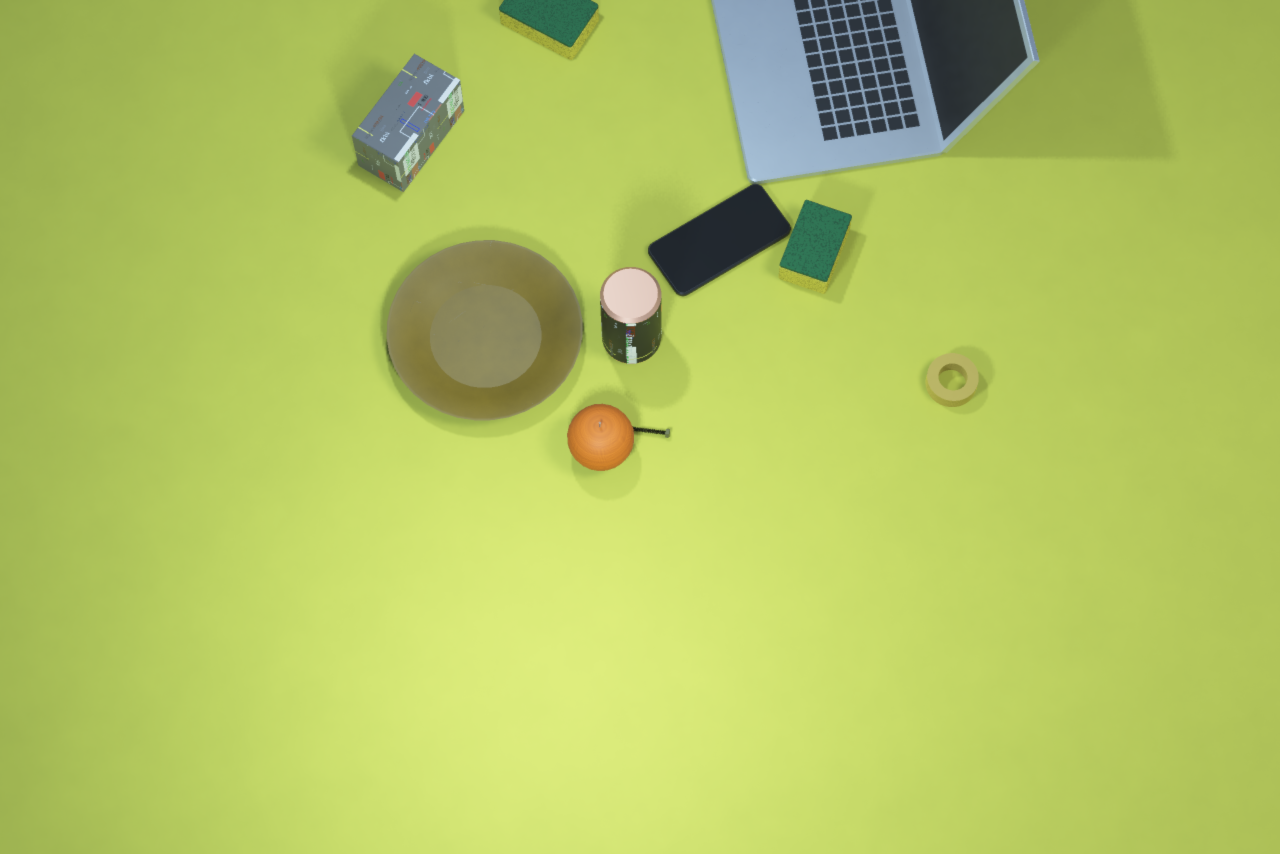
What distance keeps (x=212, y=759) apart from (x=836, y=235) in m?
0.888

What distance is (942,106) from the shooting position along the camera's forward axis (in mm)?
3101

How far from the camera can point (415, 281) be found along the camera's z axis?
9.976ft

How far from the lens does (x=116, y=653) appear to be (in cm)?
290.9

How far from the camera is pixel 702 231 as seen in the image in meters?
3.074

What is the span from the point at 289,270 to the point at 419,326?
166 mm

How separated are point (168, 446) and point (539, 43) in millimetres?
638

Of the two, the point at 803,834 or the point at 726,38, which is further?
the point at 726,38

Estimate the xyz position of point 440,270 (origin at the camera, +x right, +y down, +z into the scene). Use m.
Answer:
(-0.223, -0.175, 3.050)

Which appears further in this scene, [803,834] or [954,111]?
[954,111]

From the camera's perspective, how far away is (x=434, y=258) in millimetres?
3048

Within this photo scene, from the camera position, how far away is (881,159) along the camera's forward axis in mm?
3101

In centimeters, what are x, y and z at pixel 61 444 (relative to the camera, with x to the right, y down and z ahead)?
(-63.4, 1.9, 299.5)

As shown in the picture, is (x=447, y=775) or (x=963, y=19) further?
(x=963, y=19)

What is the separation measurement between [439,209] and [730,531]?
504 millimetres

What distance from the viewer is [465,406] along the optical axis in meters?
2.990

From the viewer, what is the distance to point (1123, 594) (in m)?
2.926
